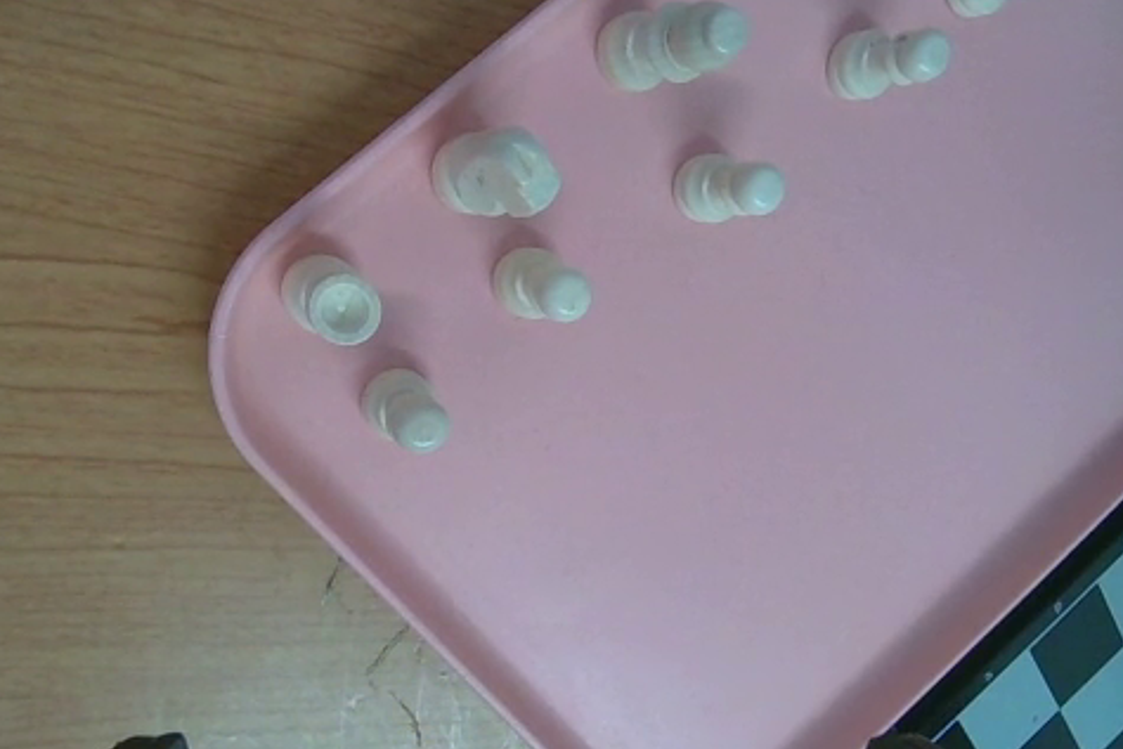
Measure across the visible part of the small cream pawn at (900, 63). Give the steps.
Physical size: about 2.8 cm
Endpoints: (828, 63), (946, 63)
Apparent size = 946 - 828 = 118 px
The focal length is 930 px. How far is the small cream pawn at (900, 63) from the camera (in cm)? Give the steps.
Distance from the camera = focal length * physical size / apparent size = 930 * 2.8 / 118 = 22.1 cm
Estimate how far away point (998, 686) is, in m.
0.29
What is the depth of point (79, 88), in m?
0.17
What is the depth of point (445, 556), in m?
0.22
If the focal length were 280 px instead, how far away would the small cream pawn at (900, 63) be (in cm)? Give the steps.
Distance from the camera = focal length * physical size / apparent size = 280 * 2.8 / 118 = 6.6 cm
